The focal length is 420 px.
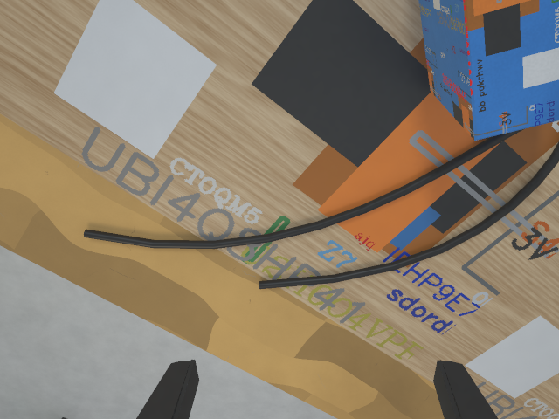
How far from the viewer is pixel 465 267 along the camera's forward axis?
260 mm

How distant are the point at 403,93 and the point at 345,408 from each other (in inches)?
10.00

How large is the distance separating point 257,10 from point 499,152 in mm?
144

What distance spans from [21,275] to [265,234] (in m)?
1.419

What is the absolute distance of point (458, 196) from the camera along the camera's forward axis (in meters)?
0.236

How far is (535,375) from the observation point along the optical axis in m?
0.304

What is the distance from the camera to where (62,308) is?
1.464 meters

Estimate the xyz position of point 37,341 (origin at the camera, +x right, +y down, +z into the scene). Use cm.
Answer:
(-85.7, 47.1, 155.7)

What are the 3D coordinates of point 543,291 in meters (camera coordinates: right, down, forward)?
(0.171, 0.053, 0.265)

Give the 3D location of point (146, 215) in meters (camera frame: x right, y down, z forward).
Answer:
(-0.079, 0.003, 0.258)

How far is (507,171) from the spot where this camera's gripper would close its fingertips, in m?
0.163

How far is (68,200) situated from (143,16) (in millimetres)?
118

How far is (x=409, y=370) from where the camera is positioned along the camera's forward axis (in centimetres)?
31.1

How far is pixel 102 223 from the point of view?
264 mm

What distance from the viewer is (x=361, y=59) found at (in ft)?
0.666

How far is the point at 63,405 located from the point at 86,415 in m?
0.102

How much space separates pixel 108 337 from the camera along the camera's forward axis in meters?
1.521

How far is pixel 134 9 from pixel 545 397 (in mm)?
379

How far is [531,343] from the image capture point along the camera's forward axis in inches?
11.35
